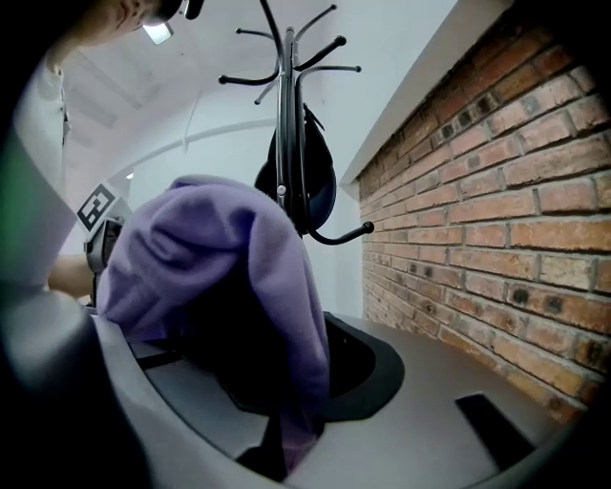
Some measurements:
**Question:** Estimate the distance that separates the coat rack at pixel 285,116 and the point at 345,278. Round it.
**Answer:** Approx. 0.96 m.

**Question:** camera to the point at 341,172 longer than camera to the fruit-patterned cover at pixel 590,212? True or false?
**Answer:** No fruit-patterned cover visible.

**Question:** how far behind the point at 418,157, depth-wise, is the point at 405,314? Round it.
**Answer:** Approx. 0.11 m.

